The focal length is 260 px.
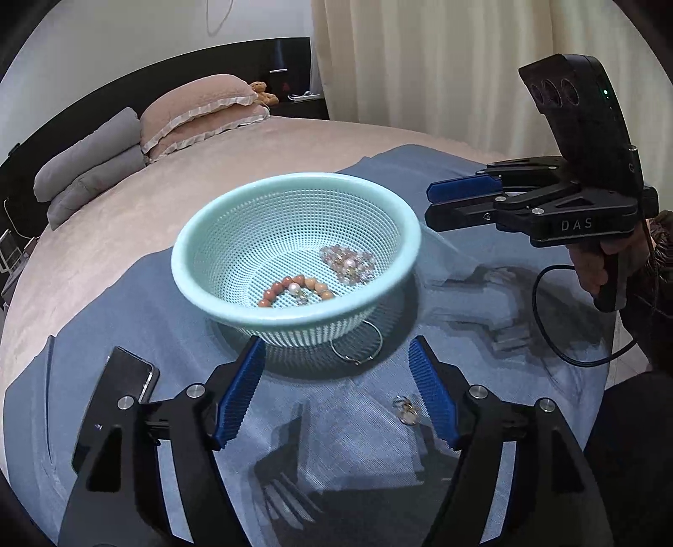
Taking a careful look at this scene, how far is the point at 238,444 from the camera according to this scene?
0.466 ft

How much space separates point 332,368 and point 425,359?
4.28 inches

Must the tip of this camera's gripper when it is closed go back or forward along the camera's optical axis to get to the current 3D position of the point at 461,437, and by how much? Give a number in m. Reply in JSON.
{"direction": "back", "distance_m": 0.073}

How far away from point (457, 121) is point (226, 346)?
126.6 cm

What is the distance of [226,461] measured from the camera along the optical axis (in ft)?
0.433

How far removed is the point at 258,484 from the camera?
0.396 ft

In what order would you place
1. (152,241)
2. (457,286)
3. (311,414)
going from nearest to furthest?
(311,414), (457,286), (152,241)

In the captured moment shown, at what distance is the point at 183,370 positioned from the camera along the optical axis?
18.4cm

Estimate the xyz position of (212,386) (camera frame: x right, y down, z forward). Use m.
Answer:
(-0.043, 0.039, 0.077)

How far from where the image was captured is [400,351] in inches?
7.75

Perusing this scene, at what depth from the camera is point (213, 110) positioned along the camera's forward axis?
990mm

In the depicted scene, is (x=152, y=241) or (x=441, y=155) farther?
(x=441, y=155)

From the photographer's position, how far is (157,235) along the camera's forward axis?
0.358 meters

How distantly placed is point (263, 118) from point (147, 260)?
117.6 centimetres

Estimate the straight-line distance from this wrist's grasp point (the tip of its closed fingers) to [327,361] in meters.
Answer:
0.073

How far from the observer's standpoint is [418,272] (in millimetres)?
262

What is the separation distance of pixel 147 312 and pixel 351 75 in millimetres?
1604

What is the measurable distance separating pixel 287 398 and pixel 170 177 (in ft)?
2.436

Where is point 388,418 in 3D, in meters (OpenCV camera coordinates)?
(0.037, 0.100, 0.156)

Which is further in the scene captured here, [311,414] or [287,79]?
[287,79]

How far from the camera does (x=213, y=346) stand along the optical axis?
7.97 inches

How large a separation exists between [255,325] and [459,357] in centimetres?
15.8

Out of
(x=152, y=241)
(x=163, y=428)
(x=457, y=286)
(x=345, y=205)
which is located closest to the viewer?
(x=163, y=428)

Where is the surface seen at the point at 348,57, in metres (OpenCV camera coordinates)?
(0.077, -1.279, 1.140)

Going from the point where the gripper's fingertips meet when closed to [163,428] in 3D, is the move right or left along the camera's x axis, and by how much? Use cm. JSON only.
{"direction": "left", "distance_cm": 5.5}

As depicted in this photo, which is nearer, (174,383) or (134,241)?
(174,383)

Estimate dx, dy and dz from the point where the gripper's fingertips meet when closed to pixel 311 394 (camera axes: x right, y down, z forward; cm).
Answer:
(-1.7, 5.3, 4.2)
